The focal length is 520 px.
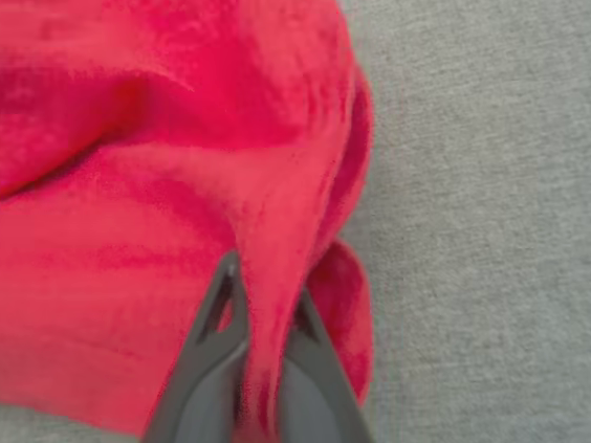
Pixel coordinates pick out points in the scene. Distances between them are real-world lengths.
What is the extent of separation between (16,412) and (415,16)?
19.2cm

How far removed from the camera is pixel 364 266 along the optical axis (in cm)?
15.5

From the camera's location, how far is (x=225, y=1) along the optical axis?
161mm

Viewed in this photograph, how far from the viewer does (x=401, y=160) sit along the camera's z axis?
0.167m

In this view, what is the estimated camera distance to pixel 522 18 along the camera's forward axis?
7.23 inches

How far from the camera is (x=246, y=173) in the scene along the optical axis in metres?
0.146

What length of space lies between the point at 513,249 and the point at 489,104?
0.161 ft

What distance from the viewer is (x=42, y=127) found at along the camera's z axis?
0.168 metres

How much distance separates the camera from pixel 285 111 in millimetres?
147

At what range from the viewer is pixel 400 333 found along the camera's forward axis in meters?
0.147

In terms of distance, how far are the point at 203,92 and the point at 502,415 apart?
0.124m

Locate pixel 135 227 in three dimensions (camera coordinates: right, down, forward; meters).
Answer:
(-0.051, 0.002, 0.162)

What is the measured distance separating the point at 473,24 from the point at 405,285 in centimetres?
9.8

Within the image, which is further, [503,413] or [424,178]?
[424,178]

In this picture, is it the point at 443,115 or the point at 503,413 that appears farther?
the point at 443,115

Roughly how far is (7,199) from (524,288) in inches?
6.75

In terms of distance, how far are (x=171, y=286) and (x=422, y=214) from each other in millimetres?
77

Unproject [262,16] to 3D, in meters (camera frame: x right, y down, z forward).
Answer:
(-0.010, -0.061, 0.153)

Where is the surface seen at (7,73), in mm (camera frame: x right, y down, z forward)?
(-93, -48, 157)

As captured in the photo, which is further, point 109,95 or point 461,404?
point 109,95

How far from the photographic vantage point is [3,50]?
0.511ft
